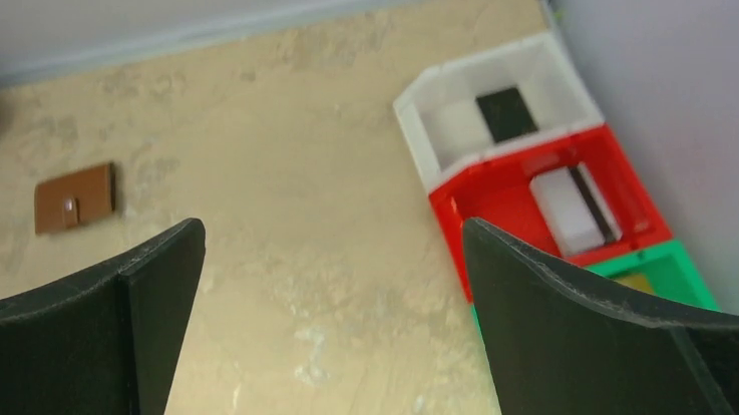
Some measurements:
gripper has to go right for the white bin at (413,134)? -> Yes
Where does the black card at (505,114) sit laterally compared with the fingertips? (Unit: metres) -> 0.203 m to the right
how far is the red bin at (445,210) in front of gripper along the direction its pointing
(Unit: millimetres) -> 175 mm
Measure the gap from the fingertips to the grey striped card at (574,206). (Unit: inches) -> 15.3 in
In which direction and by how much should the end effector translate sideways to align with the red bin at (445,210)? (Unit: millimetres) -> 113 mm to the right
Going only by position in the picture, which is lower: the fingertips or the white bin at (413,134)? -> The fingertips
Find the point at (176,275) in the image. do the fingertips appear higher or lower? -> Higher
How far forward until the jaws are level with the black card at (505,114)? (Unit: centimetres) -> 30.4 cm
